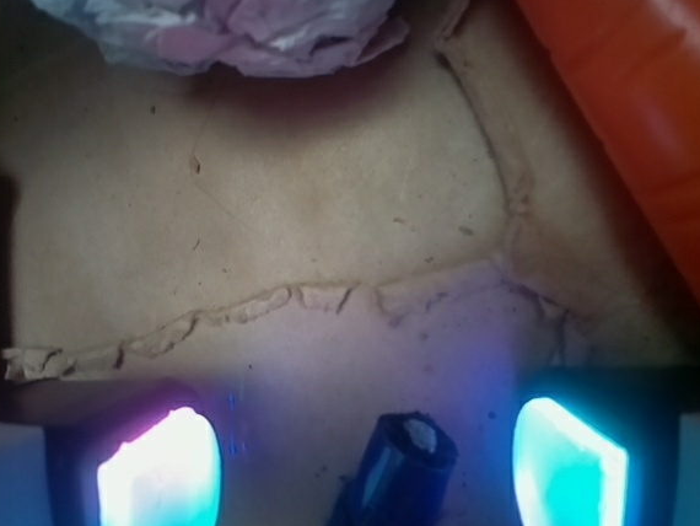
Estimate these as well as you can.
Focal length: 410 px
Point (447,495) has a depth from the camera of 66 mm.
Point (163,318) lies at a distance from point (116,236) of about 20 mm.
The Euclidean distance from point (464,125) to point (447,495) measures 61 mm.
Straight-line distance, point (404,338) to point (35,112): 94 mm.
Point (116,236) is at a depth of 79 mm.
